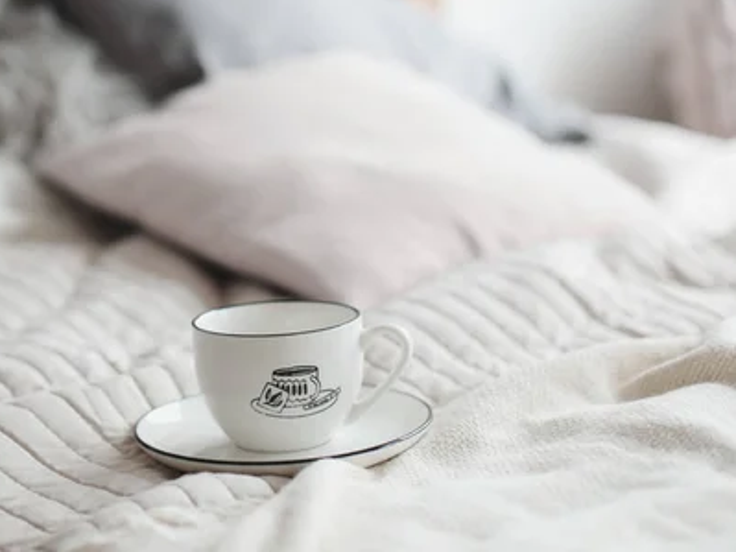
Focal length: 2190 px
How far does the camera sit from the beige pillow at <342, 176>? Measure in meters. 1.64 m.
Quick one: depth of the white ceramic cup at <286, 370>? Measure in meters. 1.13 m.
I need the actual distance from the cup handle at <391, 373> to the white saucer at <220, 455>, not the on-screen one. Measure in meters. 0.11 m.
